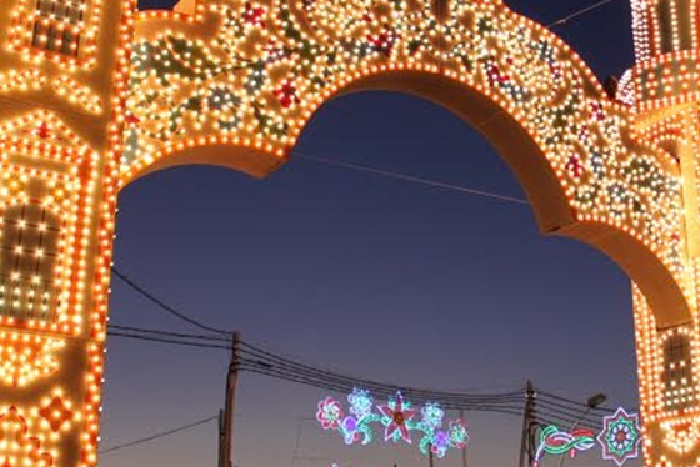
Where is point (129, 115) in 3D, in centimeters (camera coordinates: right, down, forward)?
(-224, -121, 1237)

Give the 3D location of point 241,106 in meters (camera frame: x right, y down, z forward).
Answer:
(-1.17, -1.38, 13.09)

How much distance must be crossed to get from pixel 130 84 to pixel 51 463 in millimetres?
3915

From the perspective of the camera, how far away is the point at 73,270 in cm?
1116

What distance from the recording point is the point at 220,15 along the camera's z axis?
522 inches

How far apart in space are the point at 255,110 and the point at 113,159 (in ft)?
6.82

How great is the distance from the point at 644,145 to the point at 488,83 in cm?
291

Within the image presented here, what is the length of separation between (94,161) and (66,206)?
52cm

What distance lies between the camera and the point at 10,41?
11395 mm

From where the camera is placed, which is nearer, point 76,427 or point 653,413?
point 76,427

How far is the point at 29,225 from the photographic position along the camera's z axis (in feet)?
36.6

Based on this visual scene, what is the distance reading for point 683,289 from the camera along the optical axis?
53.4 feet

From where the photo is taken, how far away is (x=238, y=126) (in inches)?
512

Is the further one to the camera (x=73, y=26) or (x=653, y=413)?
(x=653, y=413)

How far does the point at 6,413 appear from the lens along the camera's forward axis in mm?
10661

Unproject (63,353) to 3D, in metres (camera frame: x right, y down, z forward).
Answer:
(-2.54, 1.07, 10.99)

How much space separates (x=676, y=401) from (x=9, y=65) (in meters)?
9.83

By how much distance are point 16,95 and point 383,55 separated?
4722 millimetres

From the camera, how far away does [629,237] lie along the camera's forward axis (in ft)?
52.7

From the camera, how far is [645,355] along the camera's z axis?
661 inches

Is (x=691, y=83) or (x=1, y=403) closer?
(x=1, y=403)
